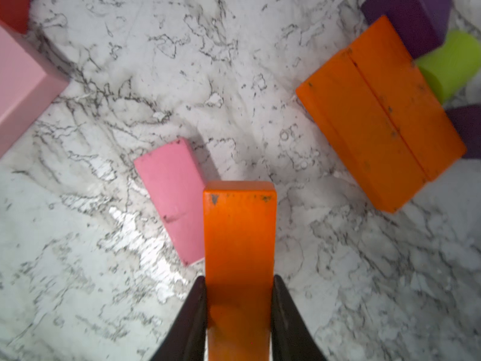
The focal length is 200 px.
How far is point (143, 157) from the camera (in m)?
0.10
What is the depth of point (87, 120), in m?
0.12
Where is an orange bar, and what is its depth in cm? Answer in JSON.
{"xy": [238, 203], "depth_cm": 7.6}
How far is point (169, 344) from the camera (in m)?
0.06
